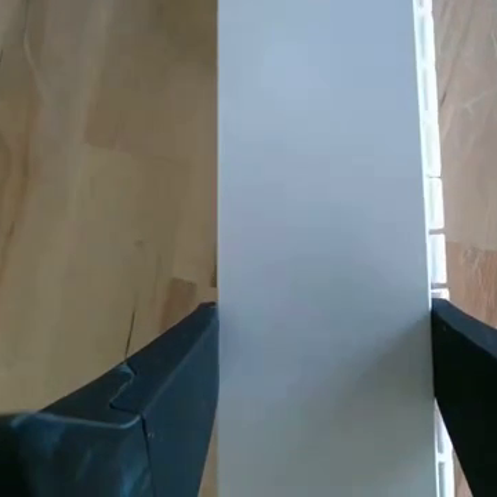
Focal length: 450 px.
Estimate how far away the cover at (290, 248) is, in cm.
10.2
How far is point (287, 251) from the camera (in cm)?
10.2
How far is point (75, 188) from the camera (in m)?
0.165
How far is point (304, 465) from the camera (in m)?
0.096
